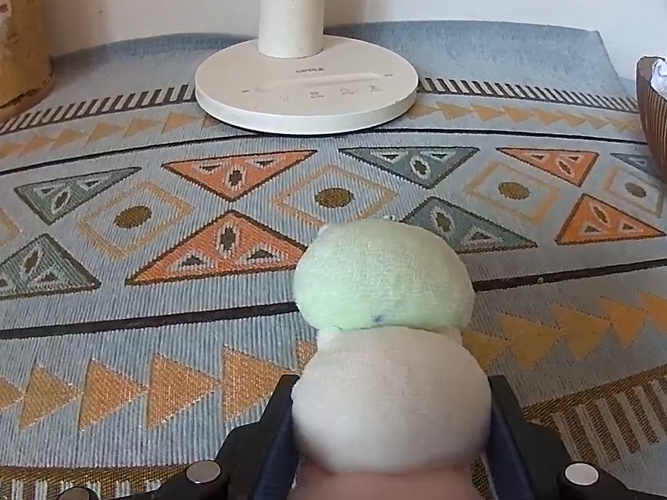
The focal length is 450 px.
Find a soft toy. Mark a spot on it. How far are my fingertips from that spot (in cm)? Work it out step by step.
Where the fingertips would meet: pixel (388, 388), depth ≈ 13.1 cm
Soft toy: pixel (364, 275), depth ≈ 11.6 cm
Forward = object depth - fingertip depth = 11.6 - 13.1 = -1.5 cm
Right of the fingertips ≈ -0.6 cm
Down from the fingertips ≈ -3.4 cm
Distance = √(forward² + right² + down²) = √((-1.5)² + (-0.6)² + (-3.4)²) = 3.8 cm
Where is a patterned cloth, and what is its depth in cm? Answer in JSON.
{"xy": [48, 301], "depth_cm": 15.1}
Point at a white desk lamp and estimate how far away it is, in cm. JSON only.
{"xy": [302, 79], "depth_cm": 27.6}
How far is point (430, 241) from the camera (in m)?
0.127
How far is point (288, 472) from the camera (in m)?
0.092
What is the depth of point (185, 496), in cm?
6.8
